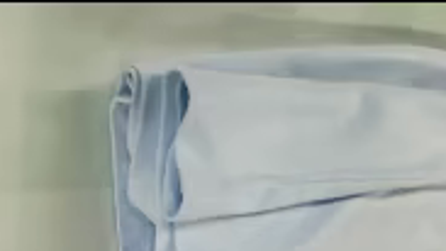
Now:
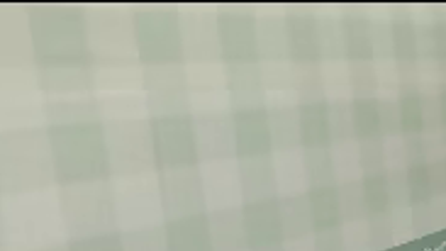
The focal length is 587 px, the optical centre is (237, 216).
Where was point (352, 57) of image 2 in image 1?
out of view
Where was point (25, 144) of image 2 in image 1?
[310, 122]
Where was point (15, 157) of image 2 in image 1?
[296, 136]
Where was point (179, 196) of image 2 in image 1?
[424, 207]
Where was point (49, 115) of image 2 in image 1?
[344, 90]
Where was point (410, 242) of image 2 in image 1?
out of view
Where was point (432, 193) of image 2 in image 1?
out of view
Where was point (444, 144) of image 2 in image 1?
out of view
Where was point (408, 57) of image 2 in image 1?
out of view
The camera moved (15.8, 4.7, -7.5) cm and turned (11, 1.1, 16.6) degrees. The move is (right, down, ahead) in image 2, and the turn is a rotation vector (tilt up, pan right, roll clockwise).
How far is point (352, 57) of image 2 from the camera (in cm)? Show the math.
Match in image 1: out of view, so can't triangulate
Depth ≈ 56.8 cm
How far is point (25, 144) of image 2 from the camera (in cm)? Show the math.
Match in image 1: (310, 122)
Lens distortion: small
Corrected for the turn = (310, 122) rotated by (-11, -1.1, -16.6) degrees = (284, 219)
Parallax in x = 284 − 25 = 259 px
Pixels from centre = 284 − 237 = 47 px
Depth = (focal length × move right − pixels from centre × move ahead) / parallax = (587 × 15.8 − 47 × (-7.5)) / 259 = (9274.6 − (-352.5)) / 259 = 9627.1 / 259 = 37.2 cm
